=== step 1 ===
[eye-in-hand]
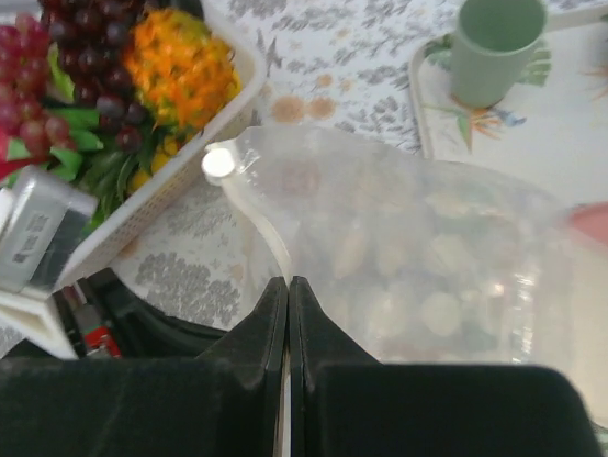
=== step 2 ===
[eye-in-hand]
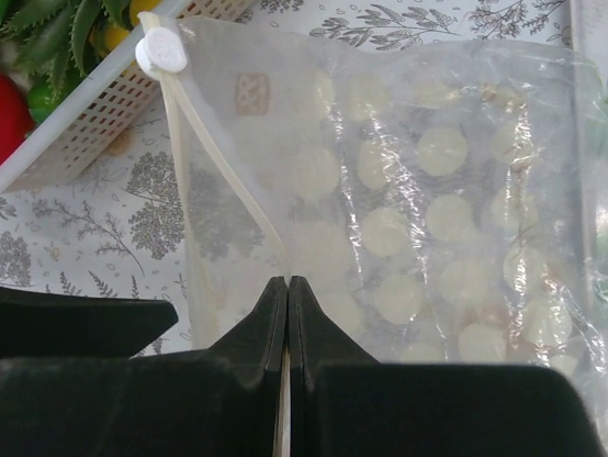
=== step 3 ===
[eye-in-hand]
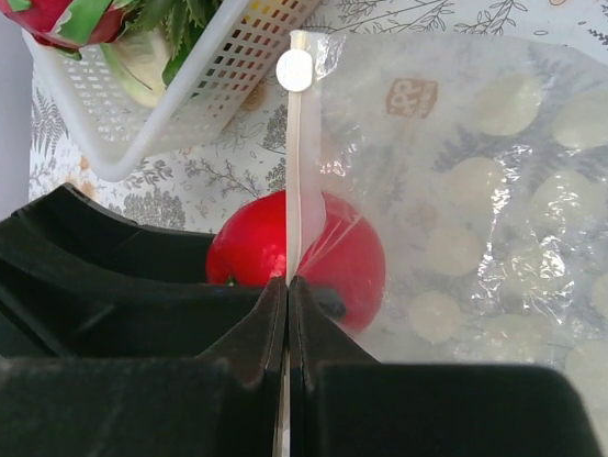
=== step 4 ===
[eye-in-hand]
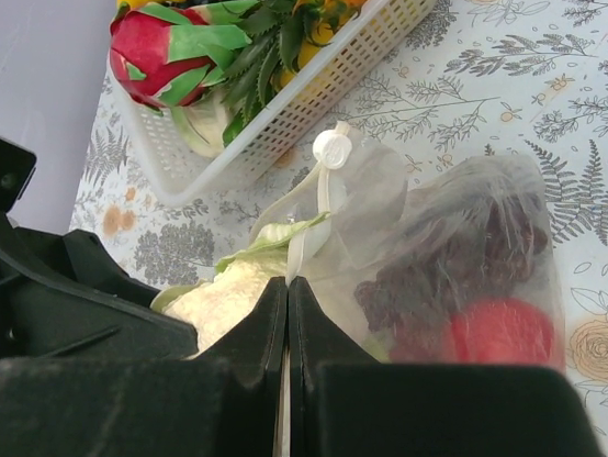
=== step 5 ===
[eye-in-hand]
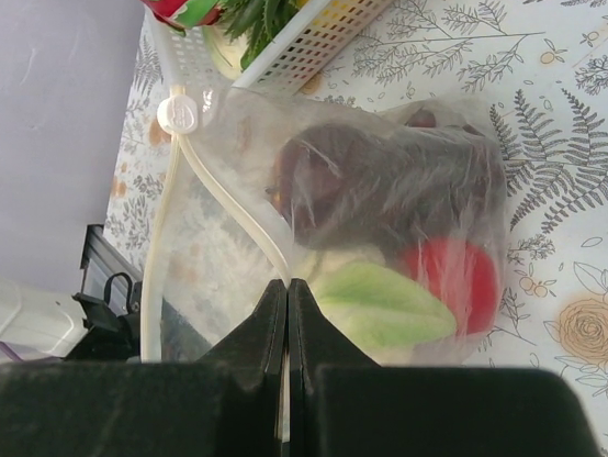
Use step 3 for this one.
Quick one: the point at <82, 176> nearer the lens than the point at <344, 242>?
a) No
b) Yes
a
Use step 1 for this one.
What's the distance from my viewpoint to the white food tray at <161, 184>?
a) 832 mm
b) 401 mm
b
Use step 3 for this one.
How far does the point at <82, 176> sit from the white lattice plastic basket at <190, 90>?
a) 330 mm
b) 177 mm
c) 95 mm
a
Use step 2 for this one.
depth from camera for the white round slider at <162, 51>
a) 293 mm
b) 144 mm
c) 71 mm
b
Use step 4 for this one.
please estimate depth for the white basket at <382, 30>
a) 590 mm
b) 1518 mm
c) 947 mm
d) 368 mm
d
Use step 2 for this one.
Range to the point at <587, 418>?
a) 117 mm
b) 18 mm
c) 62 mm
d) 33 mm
d
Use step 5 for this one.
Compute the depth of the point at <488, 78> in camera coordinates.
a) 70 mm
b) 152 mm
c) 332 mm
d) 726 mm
c
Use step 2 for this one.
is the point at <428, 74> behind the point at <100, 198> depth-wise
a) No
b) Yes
a
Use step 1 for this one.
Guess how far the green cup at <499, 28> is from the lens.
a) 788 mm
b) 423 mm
b
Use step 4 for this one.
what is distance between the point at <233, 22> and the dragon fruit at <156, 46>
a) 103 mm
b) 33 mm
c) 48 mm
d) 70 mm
d
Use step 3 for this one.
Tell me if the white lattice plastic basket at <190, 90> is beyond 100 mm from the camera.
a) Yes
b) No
a
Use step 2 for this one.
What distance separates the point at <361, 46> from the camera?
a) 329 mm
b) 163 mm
a
